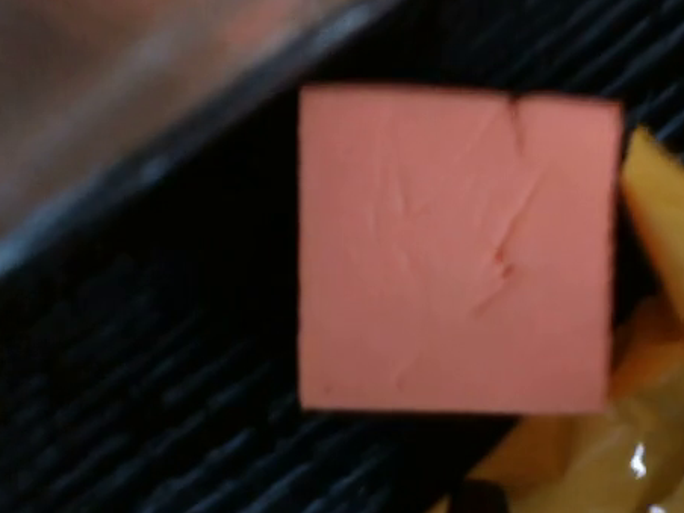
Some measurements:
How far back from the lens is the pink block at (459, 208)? The depth is 11.1cm.
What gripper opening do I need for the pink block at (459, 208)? Just about 3.8cm.
